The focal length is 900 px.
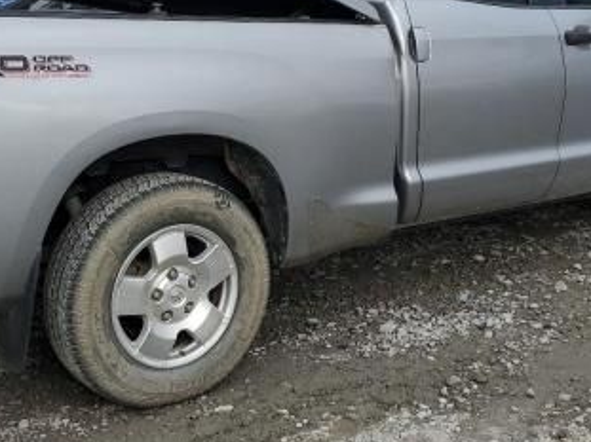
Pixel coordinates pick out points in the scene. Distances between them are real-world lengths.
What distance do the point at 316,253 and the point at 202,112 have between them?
2.67 feet

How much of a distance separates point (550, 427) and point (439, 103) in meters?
1.29

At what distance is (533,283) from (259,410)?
1.79 metres

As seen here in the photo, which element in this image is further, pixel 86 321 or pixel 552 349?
pixel 552 349

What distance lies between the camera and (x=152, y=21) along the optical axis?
291 cm

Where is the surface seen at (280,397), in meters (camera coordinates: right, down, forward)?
(-0.06, 0.63, 3.30)

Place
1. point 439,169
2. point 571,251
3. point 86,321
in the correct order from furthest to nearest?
1. point 571,251
2. point 439,169
3. point 86,321

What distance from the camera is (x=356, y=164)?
11.4ft

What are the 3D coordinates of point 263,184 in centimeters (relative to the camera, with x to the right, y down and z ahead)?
(-12, -14, 337)

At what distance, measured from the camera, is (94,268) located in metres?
2.87

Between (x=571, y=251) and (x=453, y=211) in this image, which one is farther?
(x=571, y=251)

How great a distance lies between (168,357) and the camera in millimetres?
3145

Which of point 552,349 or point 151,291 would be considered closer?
point 151,291

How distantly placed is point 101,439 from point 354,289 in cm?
163

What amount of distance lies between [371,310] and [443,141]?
33.8 inches

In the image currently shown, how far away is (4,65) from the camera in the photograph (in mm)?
2578

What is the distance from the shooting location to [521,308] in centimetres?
413

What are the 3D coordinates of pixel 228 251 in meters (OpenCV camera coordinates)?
(-0.23, 0.10, 3.18)

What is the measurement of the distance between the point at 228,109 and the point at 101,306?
2.55ft

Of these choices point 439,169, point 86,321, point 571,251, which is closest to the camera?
point 86,321

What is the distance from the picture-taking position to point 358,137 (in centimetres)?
342

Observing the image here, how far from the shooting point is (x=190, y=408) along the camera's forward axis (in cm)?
321

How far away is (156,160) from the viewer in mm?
3180
